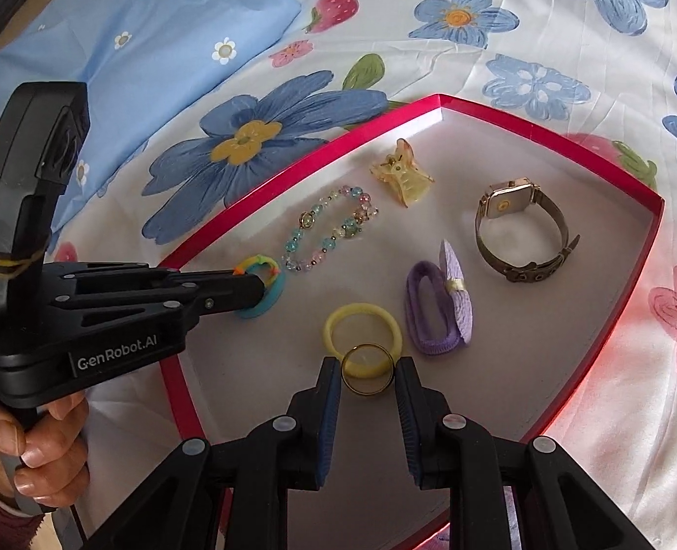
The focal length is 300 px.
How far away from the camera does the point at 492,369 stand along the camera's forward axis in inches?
4.50

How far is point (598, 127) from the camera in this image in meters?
0.17

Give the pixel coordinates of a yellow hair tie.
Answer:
[361,330]

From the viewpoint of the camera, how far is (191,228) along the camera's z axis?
233 millimetres

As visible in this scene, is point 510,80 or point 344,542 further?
point 510,80

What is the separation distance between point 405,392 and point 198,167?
12.25 inches

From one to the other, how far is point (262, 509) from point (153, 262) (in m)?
0.23

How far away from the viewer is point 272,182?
0.21 meters

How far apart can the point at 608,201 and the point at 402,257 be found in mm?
153

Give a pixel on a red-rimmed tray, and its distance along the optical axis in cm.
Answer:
[596, 270], 11.9 cm

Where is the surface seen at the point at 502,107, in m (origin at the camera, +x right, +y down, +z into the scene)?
(0.155, -0.166, 0.230)

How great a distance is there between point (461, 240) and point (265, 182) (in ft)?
0.45

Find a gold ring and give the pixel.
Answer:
[367,369]

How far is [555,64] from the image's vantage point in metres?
0.21

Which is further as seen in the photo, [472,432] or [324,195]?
[324,195]

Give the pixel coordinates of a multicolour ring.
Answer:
[257,262]

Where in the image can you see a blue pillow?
(153, 25)

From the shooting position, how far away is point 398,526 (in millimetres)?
85

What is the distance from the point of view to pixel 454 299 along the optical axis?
0.12 m

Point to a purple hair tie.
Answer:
(437, 310)

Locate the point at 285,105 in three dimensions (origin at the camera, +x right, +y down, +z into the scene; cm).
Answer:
(-6.5, -19.8, 31.1)

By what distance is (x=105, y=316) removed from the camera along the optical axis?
3.31 inches
